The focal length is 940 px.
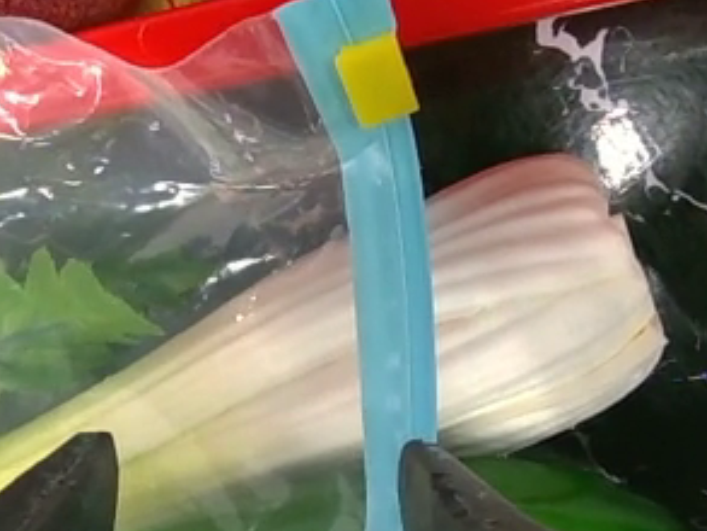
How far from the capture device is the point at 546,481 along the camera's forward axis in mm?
196

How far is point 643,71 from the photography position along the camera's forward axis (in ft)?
0.717

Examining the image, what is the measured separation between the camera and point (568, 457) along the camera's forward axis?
0.758ft

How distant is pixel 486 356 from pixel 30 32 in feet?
0.335

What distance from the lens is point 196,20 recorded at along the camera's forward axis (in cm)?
15.4

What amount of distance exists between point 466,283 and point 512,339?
0.045ft

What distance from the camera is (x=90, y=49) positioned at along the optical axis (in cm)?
15.6

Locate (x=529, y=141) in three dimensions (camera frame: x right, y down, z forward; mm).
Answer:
(40, -28, 224)

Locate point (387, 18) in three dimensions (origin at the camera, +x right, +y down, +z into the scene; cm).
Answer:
(0.5, -3.7, 14.5)

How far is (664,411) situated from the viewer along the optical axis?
0.742 feet

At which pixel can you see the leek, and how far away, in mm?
[507,324], 184 mm

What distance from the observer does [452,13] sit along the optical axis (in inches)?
5.79

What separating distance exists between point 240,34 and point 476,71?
0.087 m

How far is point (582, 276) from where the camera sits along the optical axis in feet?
0.601

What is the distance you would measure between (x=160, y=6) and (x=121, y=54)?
0.044 m
